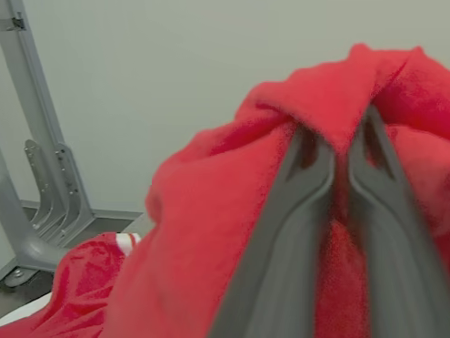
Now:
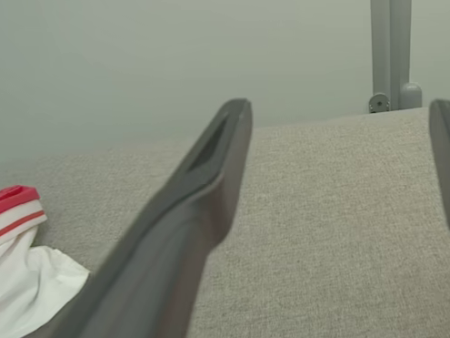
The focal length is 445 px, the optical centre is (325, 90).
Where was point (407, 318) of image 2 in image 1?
out of view
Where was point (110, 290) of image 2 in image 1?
on the gripper
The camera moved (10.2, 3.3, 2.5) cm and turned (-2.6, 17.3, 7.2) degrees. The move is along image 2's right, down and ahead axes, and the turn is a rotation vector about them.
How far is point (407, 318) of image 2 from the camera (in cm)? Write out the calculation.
Same point in image 1: out of view, so can't triangulate
Estimated depth: about 23.4 cm
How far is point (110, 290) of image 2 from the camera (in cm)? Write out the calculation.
Same point in image 1: it moves with the camera, so can't triangulate
Estimated depth: about 6.0 cm
